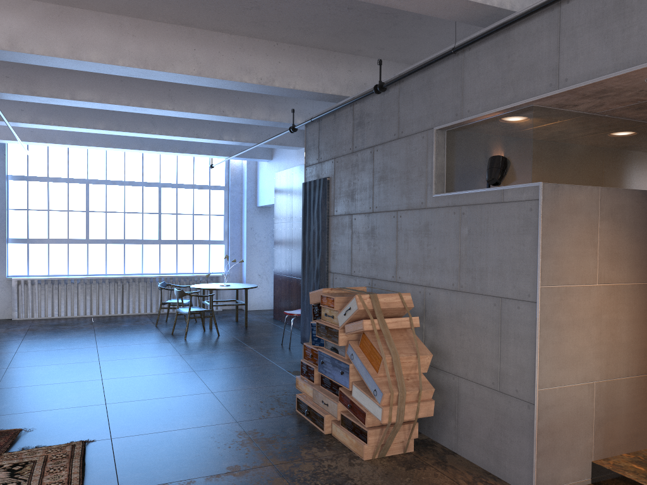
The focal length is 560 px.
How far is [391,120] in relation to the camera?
18.2 feet

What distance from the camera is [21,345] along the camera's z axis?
8889 mm

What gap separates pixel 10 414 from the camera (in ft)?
17.9

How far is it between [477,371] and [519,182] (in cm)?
148

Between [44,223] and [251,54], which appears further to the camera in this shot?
[44,223]

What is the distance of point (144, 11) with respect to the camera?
18.1ft

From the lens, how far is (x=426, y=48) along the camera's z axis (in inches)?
255

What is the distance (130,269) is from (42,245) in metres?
1.84

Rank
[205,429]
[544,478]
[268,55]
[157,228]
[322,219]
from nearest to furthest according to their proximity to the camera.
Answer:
[544,478]
[205,429]
[268,55]
[322,219]
[157,228]

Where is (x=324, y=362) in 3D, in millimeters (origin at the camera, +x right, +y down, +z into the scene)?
(-211, 996, 5186)

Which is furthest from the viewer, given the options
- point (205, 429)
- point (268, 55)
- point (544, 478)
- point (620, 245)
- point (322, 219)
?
point (322, 219)

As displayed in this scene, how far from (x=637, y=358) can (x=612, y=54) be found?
7.44 ft

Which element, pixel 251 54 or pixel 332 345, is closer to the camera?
pixel 332 345

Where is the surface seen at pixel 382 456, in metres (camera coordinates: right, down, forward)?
(0.28, 1.61, 4.48)

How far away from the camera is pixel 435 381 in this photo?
16.0 feet

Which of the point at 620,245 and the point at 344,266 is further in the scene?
the point at 344,266

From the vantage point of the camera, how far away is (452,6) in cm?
412

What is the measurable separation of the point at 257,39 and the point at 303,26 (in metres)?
0.67

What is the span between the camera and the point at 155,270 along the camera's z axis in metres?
13.0

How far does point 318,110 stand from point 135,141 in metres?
4.56

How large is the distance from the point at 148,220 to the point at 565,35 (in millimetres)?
11098

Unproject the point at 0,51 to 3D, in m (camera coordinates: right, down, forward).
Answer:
(-3.25, -1.90, 5.24)

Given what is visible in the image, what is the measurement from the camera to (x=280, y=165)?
1185cm
